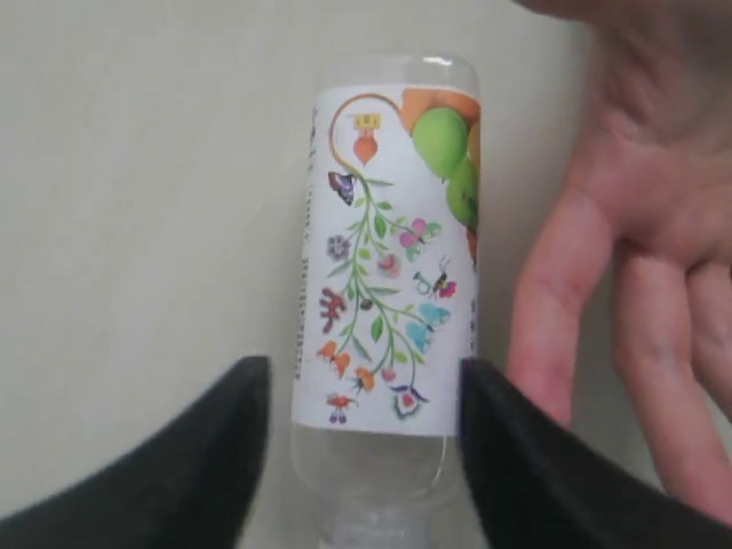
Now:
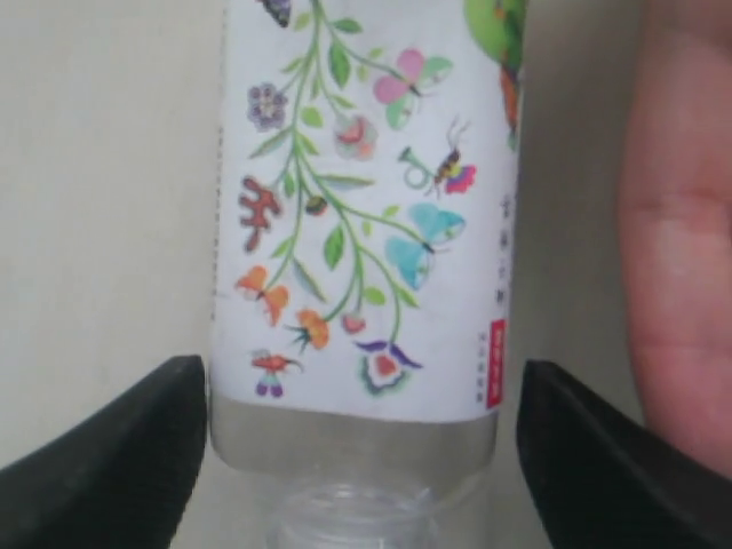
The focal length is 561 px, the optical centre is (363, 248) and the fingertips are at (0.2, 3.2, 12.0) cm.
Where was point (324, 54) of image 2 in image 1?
[371, 220]
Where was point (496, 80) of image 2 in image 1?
[465, 235]
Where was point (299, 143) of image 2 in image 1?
[356, 269]
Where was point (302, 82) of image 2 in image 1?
[359, 235]
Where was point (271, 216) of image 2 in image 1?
[340, 311]
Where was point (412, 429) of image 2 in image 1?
[423, 442]
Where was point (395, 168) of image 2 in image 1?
[411, 283]
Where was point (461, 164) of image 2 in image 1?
[447, 281]
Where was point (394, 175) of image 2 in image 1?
[411, 287]
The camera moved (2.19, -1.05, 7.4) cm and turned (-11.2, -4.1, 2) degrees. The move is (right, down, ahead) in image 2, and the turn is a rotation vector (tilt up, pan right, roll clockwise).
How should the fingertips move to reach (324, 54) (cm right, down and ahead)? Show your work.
In image 1: (371, 220)
Lens distortion: small
Without the rotation = (371, 220) rotated by (11.2, 4.1, -2) degrees = (409, 106)
Disparity in x = 409 − 324 = 85 px
Pixels from centre = 409 − 363 = 46 px
Depth = (focal length × move right − pixels from centre × move ahead) / disparity = (561 × 2.19 − 46 × 7.4) / 85 = (1228.59 − 340.4) / 85 = 888.19 / 85 = 10.4 cm
Right of the camera = (x − centre x) × depth / focal length = (324 − 363) × 10.4 / 561 = -0.7 cm
Down from the camera = (y − centre y) × depth / focal length = (54 − 248) × 10.4 / 561 = -3.6 cm
From the fingertips = (right, down, depth) − fingertips = (-0.7, -3.6, 10.4) − (0.2, 3.2, 12.0) = (-0.9, -6.8, -1.6) cm
Would closing now pinch that exact spot? no
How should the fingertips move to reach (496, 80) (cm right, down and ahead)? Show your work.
In image 1: (465, 235)
Lens distortion: small
Without the rotation = (465, 235) rotated by (11.2, 4.1, -2) degrees = (508, 118)
Disparity in y = 118 − 80 = 38 px
Pixels from centre = 118 − 248 = -130 px
Depth = (focal length × move down − pixels from centre × move ahead) / disparity = (561 × (-1.05) − (-130) × 7.4) / 38 = (-589.05 − (-962)) / 38 = 372.95 / 38 = 9.8 cm
Right of the camera = (x − centre x) × depth / focal length = (496 − 363) × 9.8 / 561 = 2.3 cm
Down from the camera = (y − centre y) × depth / focal length = (80 − 248) × 9.8 / 561 = -2.9 cm
From the fingertips = (right, down, depth) − fingertips = (2.3, -2.9, 9.8) − (0.2, 3.2, 12.0) = (2.1, -6.1, -2.2) cm
Would closing now pinch that exact spot? no
